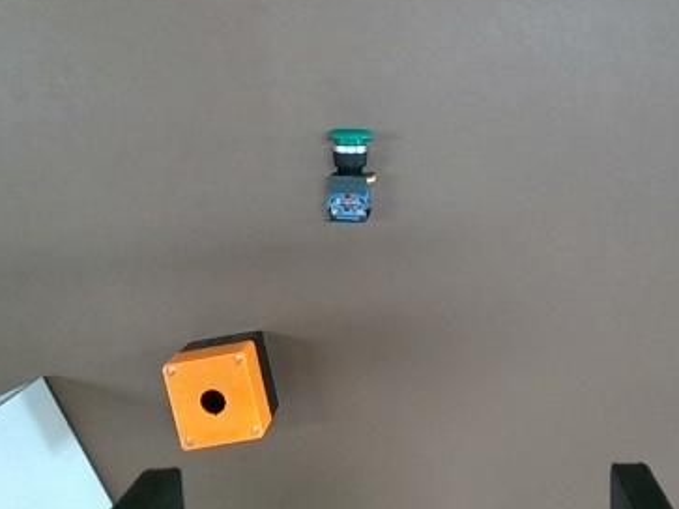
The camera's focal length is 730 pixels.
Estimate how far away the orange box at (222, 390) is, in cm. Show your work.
Real size: about 8.5 cm
Opposite edges: (171, 402), (272, 380)
Size in the image = sqrt((272 - 171)^2 + (402 - 380)^2) = 103 px
Depth = focal length * real size / size in the image = 730 * 8.5 / 103 = 60.2 cm
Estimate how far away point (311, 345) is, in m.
0.671
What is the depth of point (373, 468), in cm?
69.0
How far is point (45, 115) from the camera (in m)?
0.640
